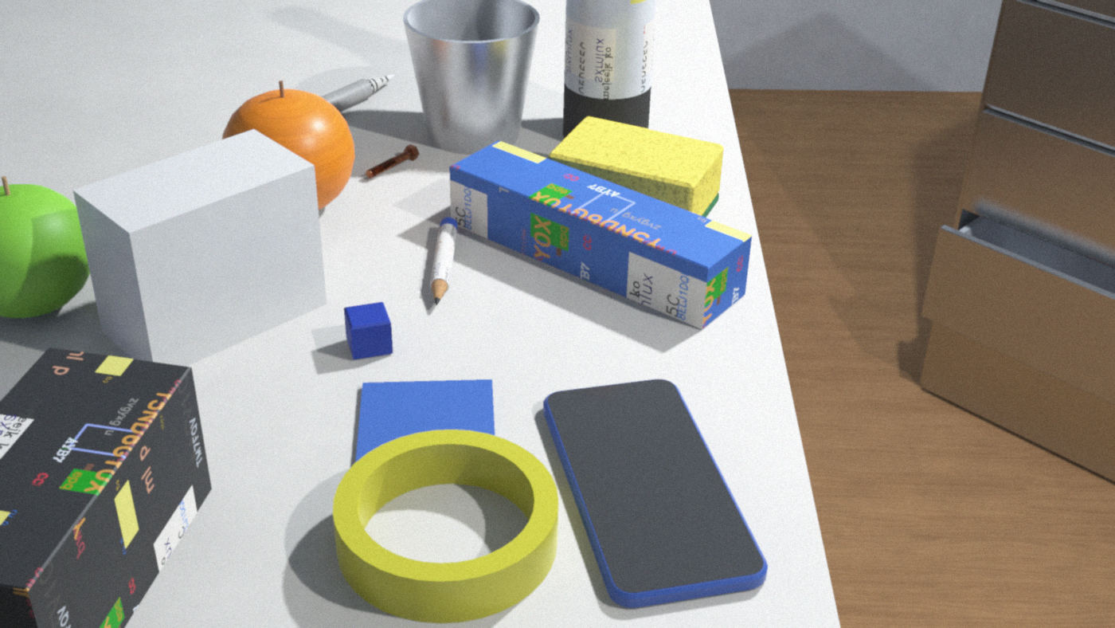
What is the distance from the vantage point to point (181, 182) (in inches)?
26.31

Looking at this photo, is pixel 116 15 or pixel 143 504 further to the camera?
pixel 116 15

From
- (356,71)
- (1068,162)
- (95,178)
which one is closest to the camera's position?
(95,178)

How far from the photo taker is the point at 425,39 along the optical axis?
0.842 meters

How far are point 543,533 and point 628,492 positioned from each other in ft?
0.201

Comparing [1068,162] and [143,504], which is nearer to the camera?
[143,504]

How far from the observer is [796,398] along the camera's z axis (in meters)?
1.953

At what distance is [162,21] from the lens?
1.080 metres

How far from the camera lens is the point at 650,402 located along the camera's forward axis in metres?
0.652

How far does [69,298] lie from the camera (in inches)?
27.94

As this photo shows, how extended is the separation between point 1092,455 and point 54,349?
5.145ft

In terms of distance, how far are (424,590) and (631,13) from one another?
0.449 meters

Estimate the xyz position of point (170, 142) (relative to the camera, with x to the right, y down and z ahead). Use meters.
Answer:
(-0.264, -0.117, 0.898)

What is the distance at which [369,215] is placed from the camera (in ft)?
2.688

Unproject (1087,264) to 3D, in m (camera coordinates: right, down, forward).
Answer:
(0.730, -0.069, 1.813)

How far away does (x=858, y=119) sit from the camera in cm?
276.2

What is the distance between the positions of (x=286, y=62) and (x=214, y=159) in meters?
0.345
